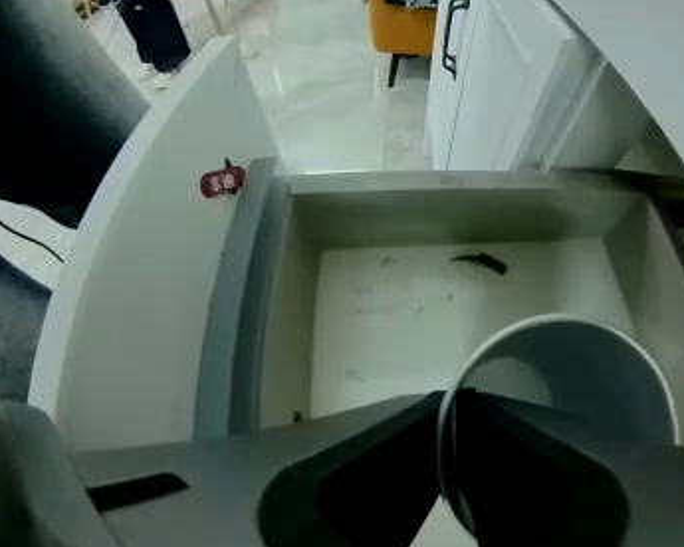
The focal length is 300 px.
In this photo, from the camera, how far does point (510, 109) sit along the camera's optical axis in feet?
0.55

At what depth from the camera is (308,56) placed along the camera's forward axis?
1.30m

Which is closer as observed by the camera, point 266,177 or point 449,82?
point 266,177

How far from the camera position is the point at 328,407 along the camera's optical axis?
171 millimetres

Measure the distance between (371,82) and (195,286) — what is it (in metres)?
1.30

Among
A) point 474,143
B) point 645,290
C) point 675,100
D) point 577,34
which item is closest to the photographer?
point 675,100

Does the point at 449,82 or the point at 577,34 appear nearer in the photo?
the point at 577,34

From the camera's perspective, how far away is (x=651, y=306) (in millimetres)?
116

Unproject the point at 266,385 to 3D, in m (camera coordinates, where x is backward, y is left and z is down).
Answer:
(-0.125, 0.032, 0.045)

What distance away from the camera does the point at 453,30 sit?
1.084 ft

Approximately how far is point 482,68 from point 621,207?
0.20 meters

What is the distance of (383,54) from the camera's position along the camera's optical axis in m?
1.21

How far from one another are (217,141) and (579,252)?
227 millimetres

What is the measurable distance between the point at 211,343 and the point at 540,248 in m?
0.20

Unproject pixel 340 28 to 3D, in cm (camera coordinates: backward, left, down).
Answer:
(-139.7, 11.3, -134.1)

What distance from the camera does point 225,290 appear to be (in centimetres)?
12.0

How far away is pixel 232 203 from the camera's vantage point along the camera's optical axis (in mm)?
133

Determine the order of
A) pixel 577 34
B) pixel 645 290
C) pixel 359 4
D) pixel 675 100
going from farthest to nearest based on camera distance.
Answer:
pixel 359 4 > pixel 645 290 > pixel 577 34 > pixel 675 100

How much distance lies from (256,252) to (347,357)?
3.33 inches

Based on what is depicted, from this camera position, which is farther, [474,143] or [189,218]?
[474,143]

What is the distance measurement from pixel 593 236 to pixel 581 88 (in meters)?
0.12

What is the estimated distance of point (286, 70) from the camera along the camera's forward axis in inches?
50.09

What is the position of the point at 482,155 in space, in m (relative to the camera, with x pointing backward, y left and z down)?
(-0.253, -0.132, -0.117)
